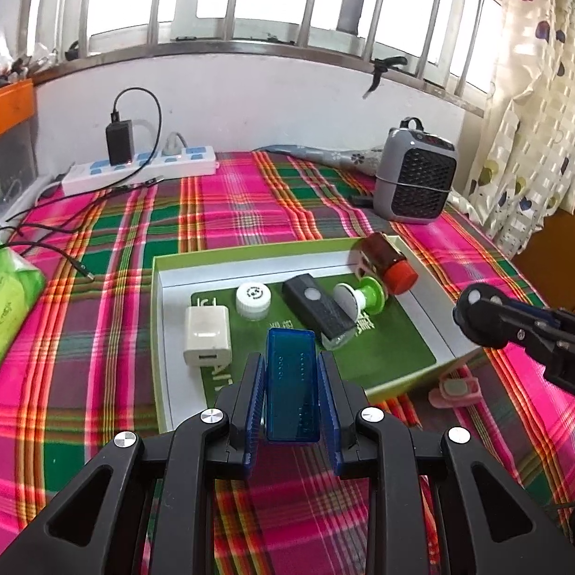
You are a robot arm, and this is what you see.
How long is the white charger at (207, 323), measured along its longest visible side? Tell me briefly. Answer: Somewhere around 43 mm.
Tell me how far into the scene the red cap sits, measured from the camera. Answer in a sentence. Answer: It's 227 mm away.
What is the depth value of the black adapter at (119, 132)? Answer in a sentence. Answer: Its depth is about 322 mm.
